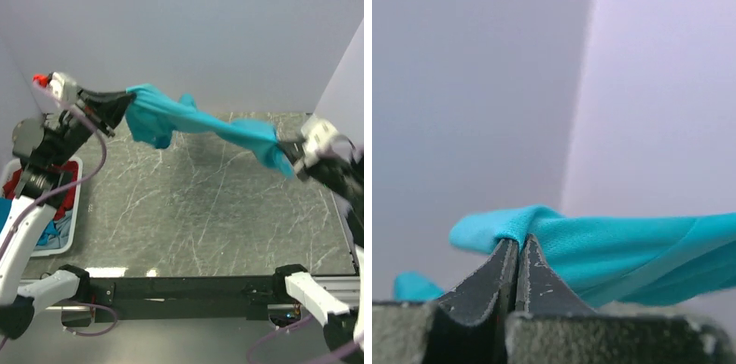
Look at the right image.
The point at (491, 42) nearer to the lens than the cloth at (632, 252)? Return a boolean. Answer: false
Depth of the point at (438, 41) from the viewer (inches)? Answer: Looks like 23.5in.
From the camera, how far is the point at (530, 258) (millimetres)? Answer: The point at (530, 258) sits about 112mm away.
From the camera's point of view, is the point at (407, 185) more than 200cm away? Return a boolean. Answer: false
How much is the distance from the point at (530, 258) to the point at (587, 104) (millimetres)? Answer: ~850mm
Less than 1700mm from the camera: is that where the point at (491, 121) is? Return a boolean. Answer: true
